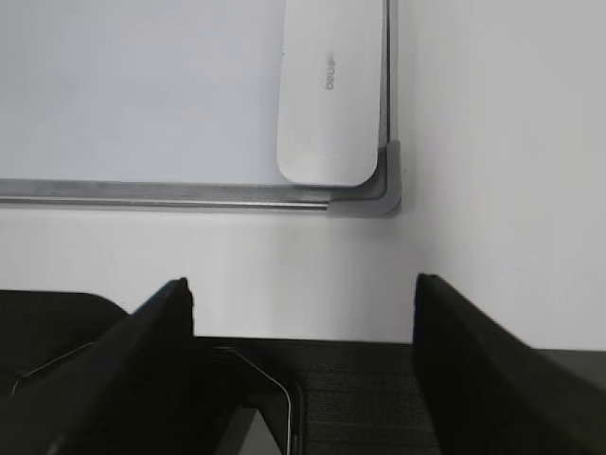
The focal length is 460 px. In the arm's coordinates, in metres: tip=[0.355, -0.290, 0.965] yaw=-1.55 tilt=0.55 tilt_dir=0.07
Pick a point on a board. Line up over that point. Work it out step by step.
Board: at (143, 85)
Where the gripper would land: (305, 284)
Offset right in the picture ≈ -0.110 m
Offset up in the picture ≈ 0.137 m
Picture right, in the arm's axes = (cos(yaw), sin(yaw)) = (cos(-1.55), sin(-1.55)) = (0.021, -1.000)
Picture up, in the arm's axes = (-sin(yaw), cos(yaw)) = (1.000, 0.021)
Move = offset right * picture right + offset up * picture up = -0.110 * (0.021, -1.000) + 0.137 * (1.000, 0.021) = (0.135, 0.113) m
Target = tip + move = (0.355, -0.290) + (0.135, 0.113) = (0.490, -0.177) m
Length of the move = sqrt(0.135^2 + 0.113^2) = 0.176 m
Lined up to begin with (within 0.02 m)? 0.176 >= 0.02, so no
